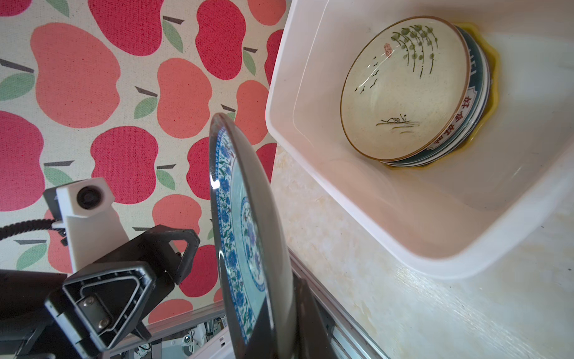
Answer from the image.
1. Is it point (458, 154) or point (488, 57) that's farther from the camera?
point (458, 154)
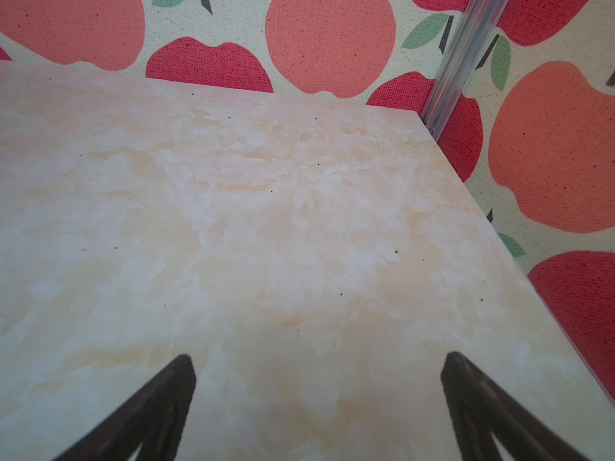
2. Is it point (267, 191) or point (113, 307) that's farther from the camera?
point (267, 191)
